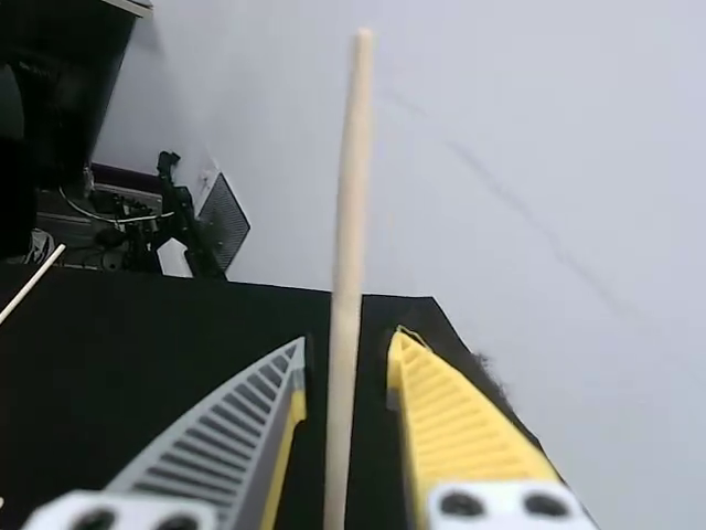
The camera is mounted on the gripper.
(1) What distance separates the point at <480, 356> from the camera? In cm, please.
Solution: The camera is 84.2 centimeters from the point at <480, 356>.
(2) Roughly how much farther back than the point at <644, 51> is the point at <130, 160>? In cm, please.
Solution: Depth difference is 119.2 centimeters.
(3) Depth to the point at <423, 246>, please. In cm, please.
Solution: The point at <423, 246> sits about 95.3 centimeters away.
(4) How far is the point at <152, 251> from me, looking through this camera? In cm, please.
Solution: 173.6 centimeters.
